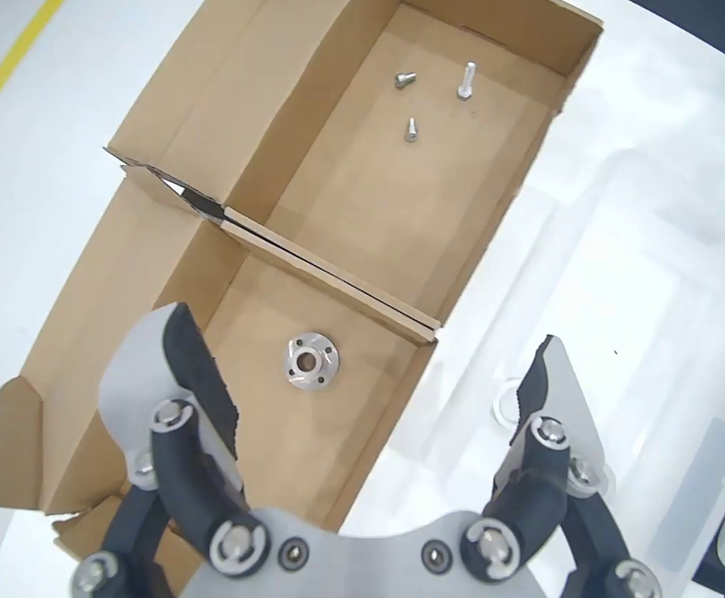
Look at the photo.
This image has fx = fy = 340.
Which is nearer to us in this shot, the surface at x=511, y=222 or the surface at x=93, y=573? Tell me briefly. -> The nearer one is the surface at x=93, y=573.
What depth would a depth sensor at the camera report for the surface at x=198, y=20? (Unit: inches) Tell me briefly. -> 17.0 in, roughly.
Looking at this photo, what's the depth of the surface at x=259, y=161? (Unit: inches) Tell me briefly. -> Around 12.2 in.
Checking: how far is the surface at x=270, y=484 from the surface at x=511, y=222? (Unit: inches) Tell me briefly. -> It's about 14.0 in.
